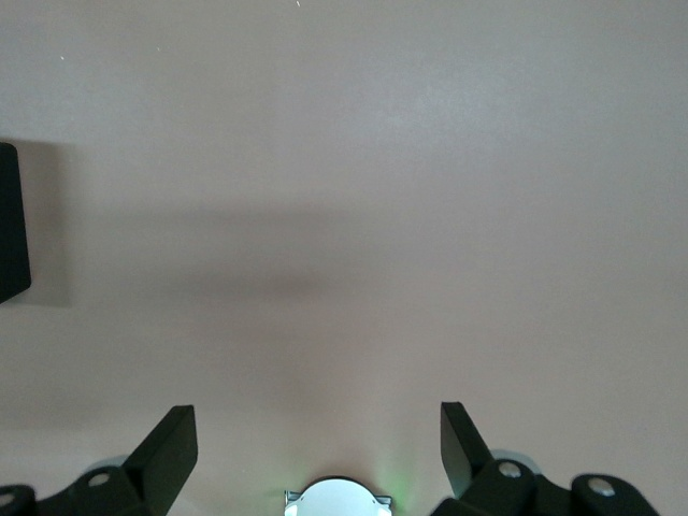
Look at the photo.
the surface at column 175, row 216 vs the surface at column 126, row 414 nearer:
The surface at column 175, row 216.
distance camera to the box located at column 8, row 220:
57.9 centimetres.
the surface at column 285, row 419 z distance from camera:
69.2 centimetres.
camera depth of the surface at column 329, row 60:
54.7 centimetres.
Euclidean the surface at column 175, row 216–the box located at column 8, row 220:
22.6 centimetres.
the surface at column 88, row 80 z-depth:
56.8 centimetres.
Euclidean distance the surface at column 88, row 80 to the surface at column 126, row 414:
53.1 centimetres.
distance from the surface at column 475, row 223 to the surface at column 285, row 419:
44.0 centimetres.
